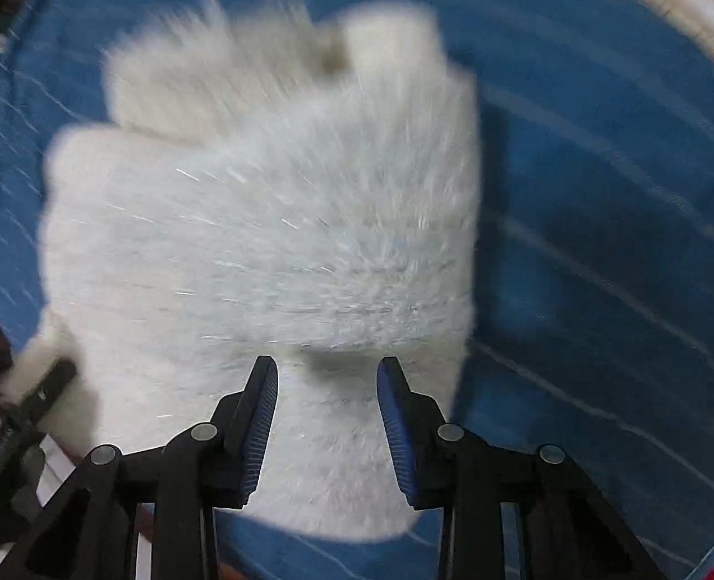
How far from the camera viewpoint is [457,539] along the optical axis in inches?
1.92

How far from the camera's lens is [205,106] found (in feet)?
0.393

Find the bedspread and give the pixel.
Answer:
[611,206]

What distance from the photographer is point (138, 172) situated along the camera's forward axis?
0.137m

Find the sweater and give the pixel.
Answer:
(263, 212)

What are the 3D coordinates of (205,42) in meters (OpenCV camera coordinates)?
(-0.066, -0.111, 0.114)

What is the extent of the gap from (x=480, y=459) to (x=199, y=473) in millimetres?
62

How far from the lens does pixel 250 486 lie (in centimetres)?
6.9

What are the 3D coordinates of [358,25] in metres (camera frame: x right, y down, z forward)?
(0.002, -0.093, 0.097)

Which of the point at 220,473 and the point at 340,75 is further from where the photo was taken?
the point at 340,75

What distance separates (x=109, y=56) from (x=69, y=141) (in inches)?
2.41

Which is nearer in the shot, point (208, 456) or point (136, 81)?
point (208, 456)

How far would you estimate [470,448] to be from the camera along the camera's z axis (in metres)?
0.071

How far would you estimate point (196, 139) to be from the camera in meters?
0.124

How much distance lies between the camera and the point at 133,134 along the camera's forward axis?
0.135 meters

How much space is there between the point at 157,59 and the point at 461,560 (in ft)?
0.702

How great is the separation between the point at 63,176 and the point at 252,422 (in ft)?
0.674

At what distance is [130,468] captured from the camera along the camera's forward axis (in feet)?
0.201

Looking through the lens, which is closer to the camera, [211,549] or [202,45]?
[211,549]
